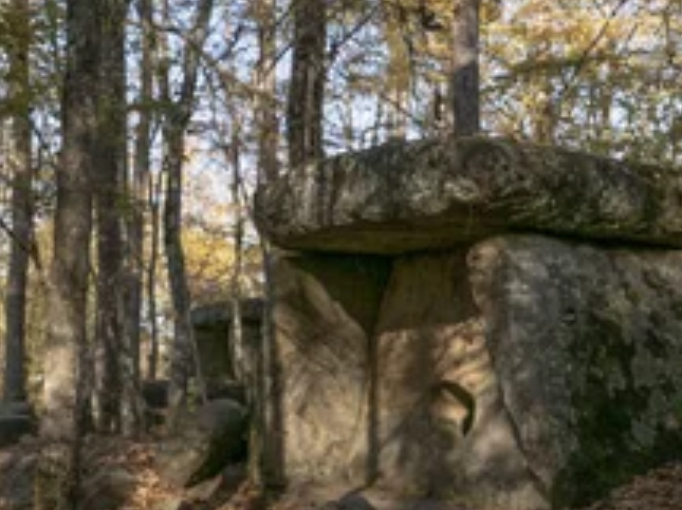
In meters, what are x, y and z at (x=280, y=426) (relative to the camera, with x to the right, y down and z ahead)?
(-0.57, 1.60, 9.60)

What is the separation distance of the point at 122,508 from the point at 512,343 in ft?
12.5

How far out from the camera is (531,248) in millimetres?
8580

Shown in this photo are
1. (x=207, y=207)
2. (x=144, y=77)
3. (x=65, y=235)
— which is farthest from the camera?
(x=207, y=207)

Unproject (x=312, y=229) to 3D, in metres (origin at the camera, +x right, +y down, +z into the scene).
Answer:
(-0.26, -0.21, 8.74)

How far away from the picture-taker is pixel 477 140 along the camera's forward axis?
318 inches

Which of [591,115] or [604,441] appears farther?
[591,115]

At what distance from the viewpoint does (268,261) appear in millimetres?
9638

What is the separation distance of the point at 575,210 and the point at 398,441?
2.49 meters

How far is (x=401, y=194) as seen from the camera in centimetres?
821

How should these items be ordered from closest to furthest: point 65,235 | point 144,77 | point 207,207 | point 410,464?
point 65,235 < point 410,464 < point 144,77 < point 207,207

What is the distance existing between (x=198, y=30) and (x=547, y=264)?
526 cm

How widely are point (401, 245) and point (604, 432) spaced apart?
2.27 meters

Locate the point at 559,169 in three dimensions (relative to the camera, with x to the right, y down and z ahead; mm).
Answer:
(1617, -637, 8457)

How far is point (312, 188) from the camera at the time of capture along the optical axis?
864cm

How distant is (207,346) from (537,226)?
877 cm

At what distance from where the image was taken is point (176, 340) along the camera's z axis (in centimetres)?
1501

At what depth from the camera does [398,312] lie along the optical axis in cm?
968

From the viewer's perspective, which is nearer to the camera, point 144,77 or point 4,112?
point 4,112

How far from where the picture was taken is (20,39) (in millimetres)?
8470

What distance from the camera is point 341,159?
8514 millimetres

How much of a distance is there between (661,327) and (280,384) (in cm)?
322
